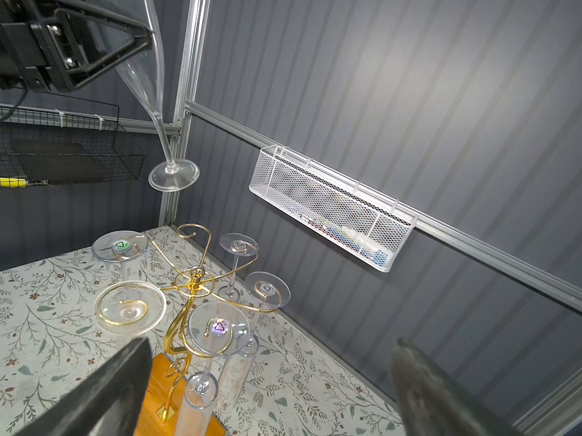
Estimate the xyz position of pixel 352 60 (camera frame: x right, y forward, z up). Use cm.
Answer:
(14.5, 59.3, 35.6)

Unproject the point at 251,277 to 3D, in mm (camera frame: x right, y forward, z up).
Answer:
(-63, 374, -85)

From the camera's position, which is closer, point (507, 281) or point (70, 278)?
point (507, 281)

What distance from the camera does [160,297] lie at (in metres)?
0.27

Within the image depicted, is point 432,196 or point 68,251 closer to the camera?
point 432,196

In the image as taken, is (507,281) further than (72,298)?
No

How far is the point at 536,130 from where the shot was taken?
48.1 centimetres

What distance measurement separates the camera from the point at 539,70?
18.22 inches

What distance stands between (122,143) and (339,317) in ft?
2.77

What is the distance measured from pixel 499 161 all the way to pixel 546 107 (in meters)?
0.10

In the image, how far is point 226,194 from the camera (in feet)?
2.85

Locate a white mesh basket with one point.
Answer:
(332, 208)

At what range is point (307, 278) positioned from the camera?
77.9 centimetres

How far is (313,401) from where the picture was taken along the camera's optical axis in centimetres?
61.0

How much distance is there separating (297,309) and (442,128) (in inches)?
24.36

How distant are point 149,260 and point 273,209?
1.477ft

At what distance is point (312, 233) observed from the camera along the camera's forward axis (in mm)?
740

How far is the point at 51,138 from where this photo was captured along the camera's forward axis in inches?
22.32
